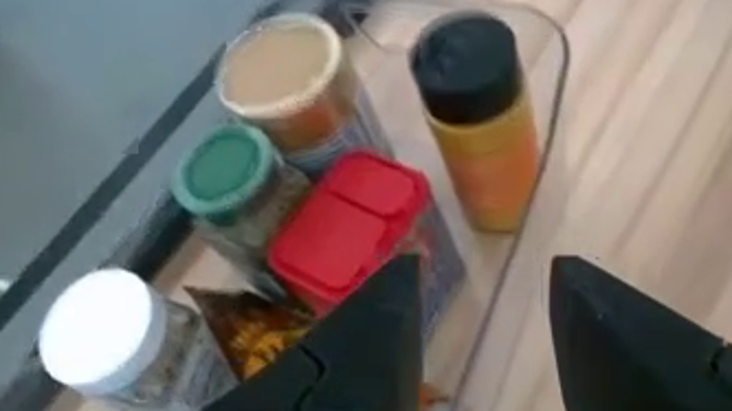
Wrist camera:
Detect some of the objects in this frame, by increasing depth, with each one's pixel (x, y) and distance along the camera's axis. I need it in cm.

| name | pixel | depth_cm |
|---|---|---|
| yellow bottle black cap | [467, 69] | 28.2 |
| green lid spice jar | [236, 185] | 28.3 |
| red lid spice container | [368, 209] | 29.3 |

